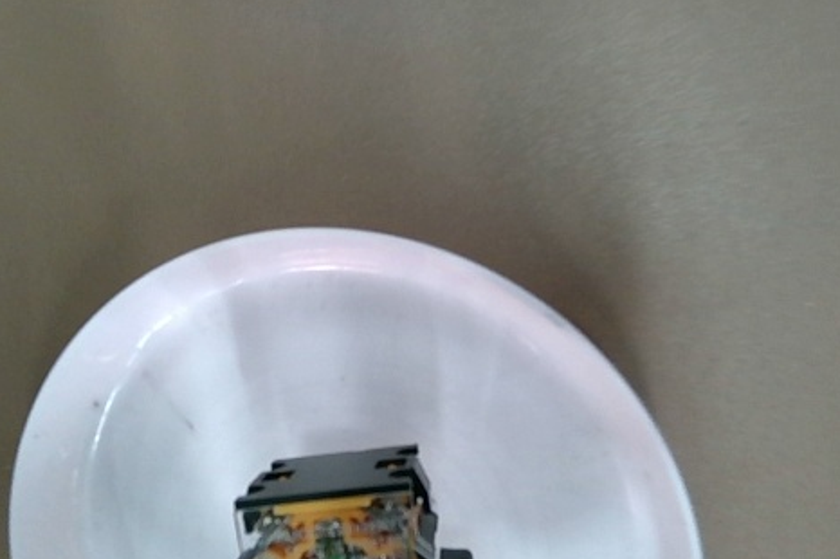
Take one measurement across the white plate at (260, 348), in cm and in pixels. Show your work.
Actual size ≈ 17.2 cm
Edge pixels: (21, 443), (668, 456)
Size in pixels = √((668 - 21)² + (456 - 443)²) = 647 px
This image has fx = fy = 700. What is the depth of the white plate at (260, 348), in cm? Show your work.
Distance from the camera = focal length × actual size / size in pixels = 700 × 17.2 / 647 = 18.6 cm
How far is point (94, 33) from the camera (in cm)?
18.9
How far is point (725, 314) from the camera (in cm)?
17.1
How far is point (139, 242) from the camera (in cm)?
19.7
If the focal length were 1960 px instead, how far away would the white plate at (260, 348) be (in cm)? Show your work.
Distance from the camera = focal length × actual size / size in pixels = 1960 × 17.2 / 647 = 52.1 cm
